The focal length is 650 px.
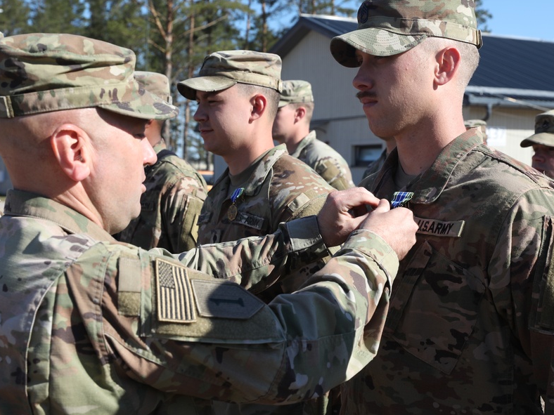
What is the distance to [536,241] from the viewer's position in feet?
7.20

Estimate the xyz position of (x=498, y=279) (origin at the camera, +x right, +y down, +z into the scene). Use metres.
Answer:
(0.78, 0.25, 2.25)

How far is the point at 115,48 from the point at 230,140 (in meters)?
2.10

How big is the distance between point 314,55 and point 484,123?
14510 mm

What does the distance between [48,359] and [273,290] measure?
1.85 m

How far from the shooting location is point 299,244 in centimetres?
272

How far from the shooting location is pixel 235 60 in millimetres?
4167

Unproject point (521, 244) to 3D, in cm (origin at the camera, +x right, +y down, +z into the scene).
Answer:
(85, 13, 221)

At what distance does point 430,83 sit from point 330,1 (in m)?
35.8

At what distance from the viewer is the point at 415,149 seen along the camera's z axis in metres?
2.77

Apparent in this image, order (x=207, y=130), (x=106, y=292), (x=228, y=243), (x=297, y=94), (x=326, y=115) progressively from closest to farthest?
(x=106, y=292), (x=228, y=243), (x=207, y=130), (x=297, y=94), (x=326, y=115)

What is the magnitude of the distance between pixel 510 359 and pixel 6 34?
48.6 m

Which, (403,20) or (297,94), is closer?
(403,20)

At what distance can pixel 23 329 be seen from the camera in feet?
5.61

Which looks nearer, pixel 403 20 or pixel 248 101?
pixel 403 20

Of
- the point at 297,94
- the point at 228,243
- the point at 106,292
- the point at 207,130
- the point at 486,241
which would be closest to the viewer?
the point at 106,292

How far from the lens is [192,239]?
16.3 ft

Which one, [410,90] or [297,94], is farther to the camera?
[297,94]

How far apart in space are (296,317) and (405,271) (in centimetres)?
80

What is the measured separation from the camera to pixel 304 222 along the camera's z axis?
9.08 ft

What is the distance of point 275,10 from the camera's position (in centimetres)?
3738

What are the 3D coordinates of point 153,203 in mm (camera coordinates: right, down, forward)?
(-977, -28, 5146)

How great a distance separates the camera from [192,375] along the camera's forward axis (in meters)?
1.77
